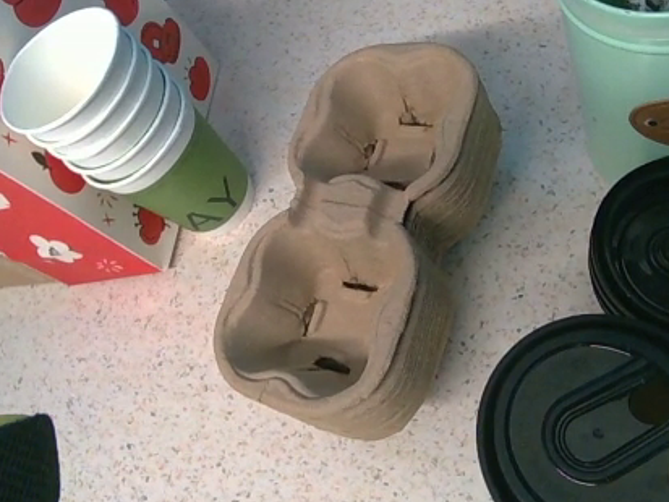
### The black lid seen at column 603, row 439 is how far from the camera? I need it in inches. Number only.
8.5

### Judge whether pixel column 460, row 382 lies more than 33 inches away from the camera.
No.

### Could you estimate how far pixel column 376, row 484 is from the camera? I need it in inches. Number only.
14.3

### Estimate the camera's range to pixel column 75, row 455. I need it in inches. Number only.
18.3

